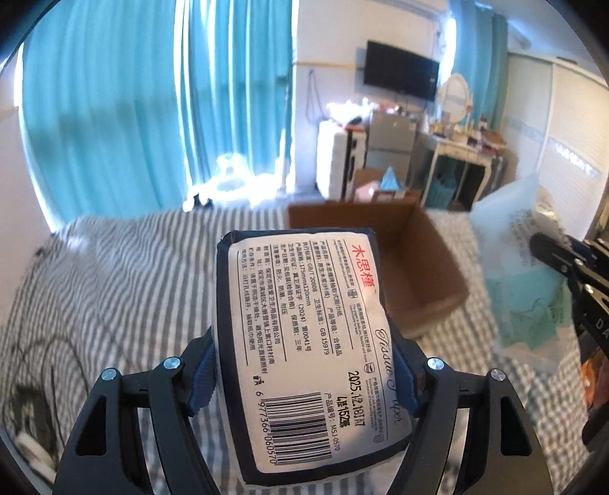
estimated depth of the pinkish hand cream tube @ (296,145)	not visible
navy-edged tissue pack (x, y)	(304,342)
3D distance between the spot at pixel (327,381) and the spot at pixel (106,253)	0.55 metres
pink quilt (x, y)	no pink quilt in this image
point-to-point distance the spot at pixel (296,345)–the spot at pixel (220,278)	0.04 metres
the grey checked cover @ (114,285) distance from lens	0.32 metres
